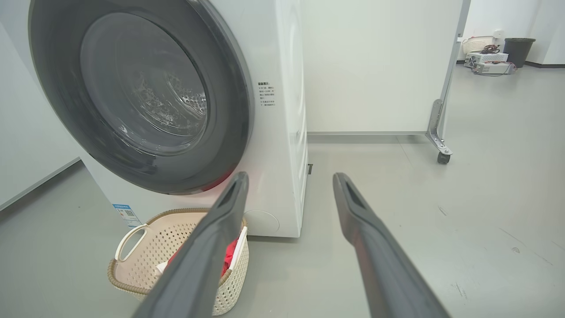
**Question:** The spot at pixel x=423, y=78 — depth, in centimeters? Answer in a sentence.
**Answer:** The z-distance from the camera to the spot at pixel x=423, y=78 is 84.9 centimeters.

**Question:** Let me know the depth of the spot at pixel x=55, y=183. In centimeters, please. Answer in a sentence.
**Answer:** The spot at pixel x=55, y=183 lies at roughly 105.2 centimeters from the camera.

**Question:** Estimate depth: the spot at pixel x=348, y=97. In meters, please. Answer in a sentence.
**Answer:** The estimated depth of the spot at pixel x=348, y=97 from the camera is 0.936 meters.

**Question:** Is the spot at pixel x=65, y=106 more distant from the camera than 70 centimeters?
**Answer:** No

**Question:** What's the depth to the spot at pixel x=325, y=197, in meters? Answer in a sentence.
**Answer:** From the viewpoint of this photo, the spot at pixel x=325, y=197 is 0.766 meters away.

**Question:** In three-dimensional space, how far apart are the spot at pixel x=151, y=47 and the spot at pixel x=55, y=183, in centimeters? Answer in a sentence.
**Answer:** Measured point to point, the spot at pixel x=151, y=47 and the spot at pixel x=55, y=183 are 114.4 centimeters apart.

